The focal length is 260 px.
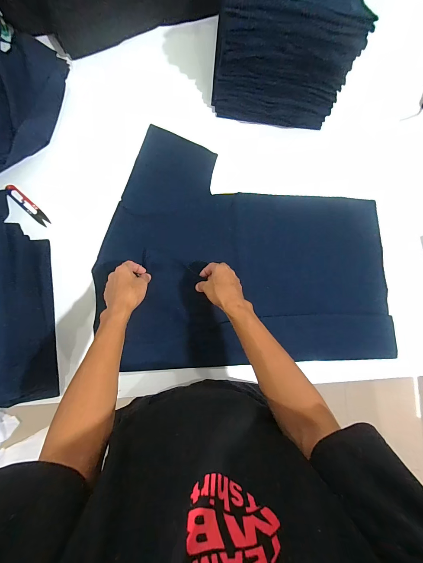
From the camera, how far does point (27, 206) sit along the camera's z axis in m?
0.57

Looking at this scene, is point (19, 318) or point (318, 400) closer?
point (318, 400)

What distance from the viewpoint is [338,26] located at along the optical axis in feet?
1.68

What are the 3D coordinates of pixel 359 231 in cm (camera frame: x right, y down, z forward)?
(37.4, -12.8, 65.4)

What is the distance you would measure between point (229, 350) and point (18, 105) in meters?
0.72

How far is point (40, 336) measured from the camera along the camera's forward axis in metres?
0.51

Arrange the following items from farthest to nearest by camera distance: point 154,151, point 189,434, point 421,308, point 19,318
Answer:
point 421,308, point 154,151, point 19,318, point 189,434

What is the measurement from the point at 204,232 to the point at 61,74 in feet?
1.66

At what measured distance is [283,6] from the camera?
50.7 cm

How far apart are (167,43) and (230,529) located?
3.022 ft

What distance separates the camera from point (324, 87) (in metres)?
0.60

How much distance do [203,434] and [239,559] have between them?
219mm

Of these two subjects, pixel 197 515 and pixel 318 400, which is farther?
pixel 318 400

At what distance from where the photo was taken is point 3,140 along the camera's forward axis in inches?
21.81

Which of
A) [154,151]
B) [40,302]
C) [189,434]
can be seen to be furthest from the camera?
[154,151]

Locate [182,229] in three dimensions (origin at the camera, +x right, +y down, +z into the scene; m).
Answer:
(-0.068, -0.124, 0.607)

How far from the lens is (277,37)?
0.54m

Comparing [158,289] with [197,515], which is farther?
[158,289]

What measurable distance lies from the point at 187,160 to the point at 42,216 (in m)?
0.36

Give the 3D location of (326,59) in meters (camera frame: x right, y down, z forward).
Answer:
(0.248, -0.478, 0.554)

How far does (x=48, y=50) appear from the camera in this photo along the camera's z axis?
24.16 inches

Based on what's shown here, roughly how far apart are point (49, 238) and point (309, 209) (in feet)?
2.06

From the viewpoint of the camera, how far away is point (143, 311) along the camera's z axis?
0.57 m
